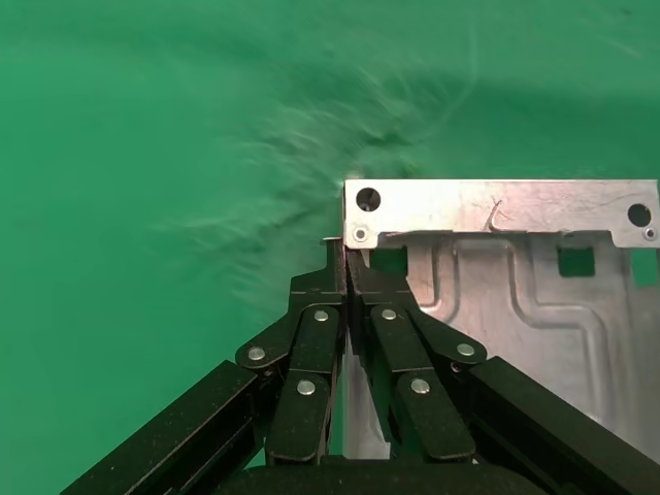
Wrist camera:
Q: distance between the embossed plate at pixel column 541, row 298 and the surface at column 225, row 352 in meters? 0.120 meters
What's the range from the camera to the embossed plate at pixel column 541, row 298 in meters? 0.162 meters
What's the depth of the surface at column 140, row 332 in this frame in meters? 0.172 meters
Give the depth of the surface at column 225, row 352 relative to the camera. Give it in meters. 0.175 meters
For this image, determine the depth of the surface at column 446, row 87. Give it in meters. 0.183 meters
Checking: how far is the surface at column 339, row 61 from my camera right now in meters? 0.182 meters
